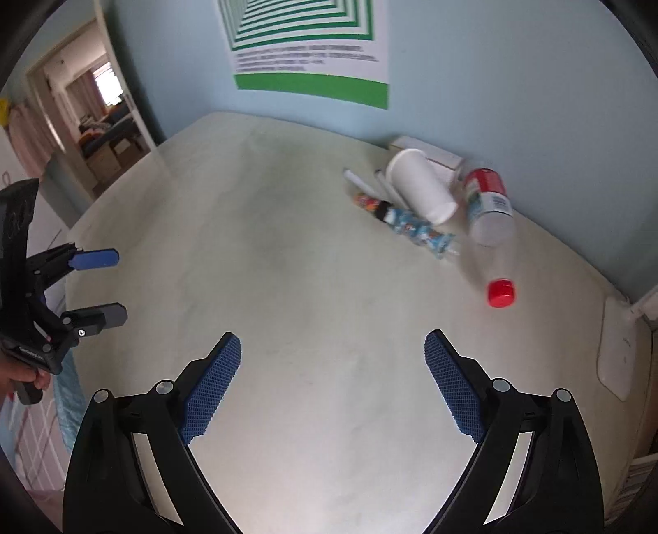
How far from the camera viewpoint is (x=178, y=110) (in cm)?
89.5

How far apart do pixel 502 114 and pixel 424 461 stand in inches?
16.10

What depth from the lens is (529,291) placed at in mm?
229

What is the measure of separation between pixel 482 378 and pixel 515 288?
22.6 centimetres

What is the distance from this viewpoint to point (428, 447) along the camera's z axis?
0.165m

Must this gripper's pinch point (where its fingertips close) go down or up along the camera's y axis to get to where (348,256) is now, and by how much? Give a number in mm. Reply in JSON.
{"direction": "up", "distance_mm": 50}

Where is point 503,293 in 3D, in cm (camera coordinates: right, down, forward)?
(16.8, 2.4, 20.5)

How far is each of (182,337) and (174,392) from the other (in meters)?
0.213

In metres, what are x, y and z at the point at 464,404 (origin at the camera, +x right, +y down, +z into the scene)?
(0.046, 0.048, 0.070)

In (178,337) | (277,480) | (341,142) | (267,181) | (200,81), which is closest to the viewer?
(277,480)

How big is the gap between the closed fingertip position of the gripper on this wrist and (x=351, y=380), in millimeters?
101

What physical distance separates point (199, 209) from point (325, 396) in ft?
1.078

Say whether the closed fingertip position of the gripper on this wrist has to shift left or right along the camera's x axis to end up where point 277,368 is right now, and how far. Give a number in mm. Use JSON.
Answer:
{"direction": "left", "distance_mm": 52}

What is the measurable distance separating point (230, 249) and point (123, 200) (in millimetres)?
408

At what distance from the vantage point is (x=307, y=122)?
48.9 cm

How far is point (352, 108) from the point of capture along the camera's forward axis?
1.294 ft

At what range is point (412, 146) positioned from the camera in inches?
12.28

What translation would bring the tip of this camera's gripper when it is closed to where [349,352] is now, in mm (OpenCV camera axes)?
(14, 40, 92)

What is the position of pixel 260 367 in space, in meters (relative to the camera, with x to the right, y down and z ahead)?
(-0.068, 0.094, 0.219)

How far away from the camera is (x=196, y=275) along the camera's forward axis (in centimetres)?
28.4

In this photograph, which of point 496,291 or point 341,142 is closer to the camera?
point 496,291

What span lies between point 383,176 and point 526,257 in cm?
22.9

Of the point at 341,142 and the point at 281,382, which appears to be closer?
the point at 281,382

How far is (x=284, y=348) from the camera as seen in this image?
22.8 centimetres

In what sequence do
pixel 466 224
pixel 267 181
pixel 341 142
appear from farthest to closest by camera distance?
pixel 341 142 → pixel 267 181 → pixel 466 224

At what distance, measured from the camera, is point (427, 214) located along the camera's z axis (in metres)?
0.262

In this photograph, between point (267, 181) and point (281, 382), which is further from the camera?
point (267, 181)
